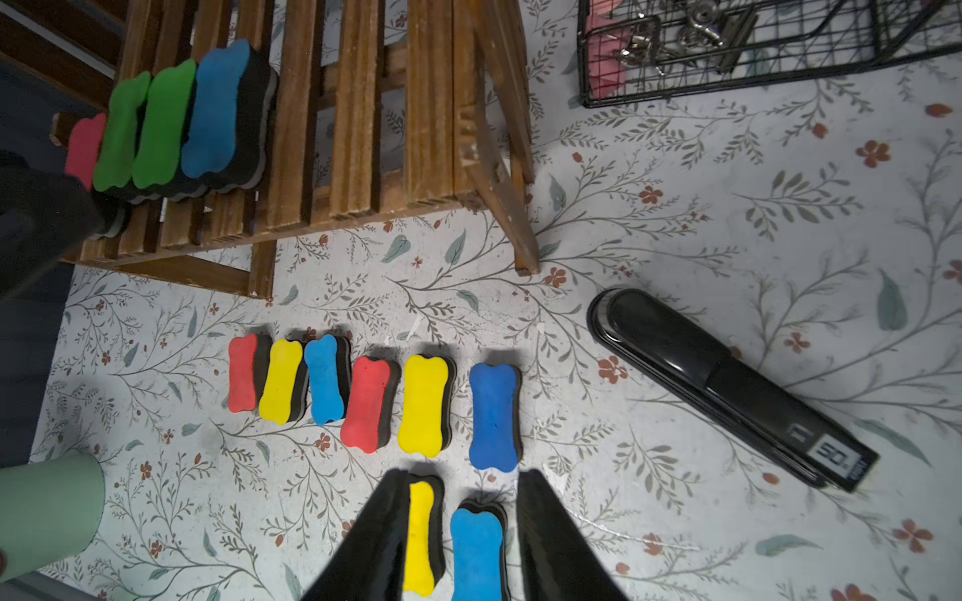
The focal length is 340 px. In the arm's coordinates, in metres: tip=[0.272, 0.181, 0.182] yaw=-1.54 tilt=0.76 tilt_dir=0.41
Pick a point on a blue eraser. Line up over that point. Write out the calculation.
Blue eraser: at (496, 382)
Where the gripper would land: (544, 421)
Offset right in the picture: about -0.031 m
Offset up in the picture: about 0.026 m
Picture right, in the arm's axes = (cos(yaw), sin(yaw)) = (cos(-1.54), sin(-1.54)) = (0.031, -1.000)
Picture up, in the arm's axes = (-sin(yaw), cos(yaw)) = (1.000, 0.031)
Move = offset right * picture right + offset up * picture up = -0.031 * (0.031, -1.000) + 0.026 * (1.000, 0.031) = (0.025, 0.032) m
Goal = tip + move = (0.272, 0.181) + (0.025, 0.032) = (0.297, 0.213) m
Length of the move = sqrt(0.025^2 + 0.032^2) = 0.041 m
Already lined up (within 0.02 m)? 0.041 >= 0.02, so no
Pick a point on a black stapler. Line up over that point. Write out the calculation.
Black stapler: at (643, 330)
Where the gripper would land: (544, 421)
Offset right in the picture: about 0.064 m
Offset up in the picture: about 0.053 m
Picture right, in the arm's axes = (cos(yaw), sin(yaw)) = (cos(-1.54), sin(-1.54)) = (0.031, -1.000)
Picture up, in the arm's axes = (-sin(yaw), cos(yaw)) = (1.000, 0.031)
Move = offset right * picture right + offset up * picture up = 0.064 * (0.031, -1.000) + 0.053 * (1.000, 0.031) = (0.055, -0.062) m
Goal = tip + move = (0.272, 0.181) + (0.055, -0.062) = (0.327, 0.119) m
Length of the move = sqrt(0.055^2 + (-0.062)^2) = 0.083 m
Already lined up (within 0.02 m)? 0.083 >= 0.02, so no
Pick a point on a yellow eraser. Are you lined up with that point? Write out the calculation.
Yellow eraser: at (426, 430)
Where the gripper would land: (544, 421)
Offset right in the picture: about -0.088 m
Offset up in the picture: about -0.008 m
Picture right, in the arm's axes = (cos(yaw), sin(yaw)) = (cos(-1.54), sin(-1.54)) = (0.031, -1.000)
Picture up, in the arm's axes = (-sin(yaw), cos(yaw)) = (1.000, 0.031)
Move = offset right * picture right + offset up * picture up = -0.088 * (0.031, -1.000) + (-0.008) * (1.000, 0.031) = (-0.011, 0.088) m
Goal = tip + move = (0.272, 0.181) + (-0.011, 0.088) = (0.261, 0.269) m
Length of the move = sqrt((-0.011)^2 + 0.088^2) = 0.089 m
Lined up (within 0.02 m)? 0.089 >= 0.02, so no
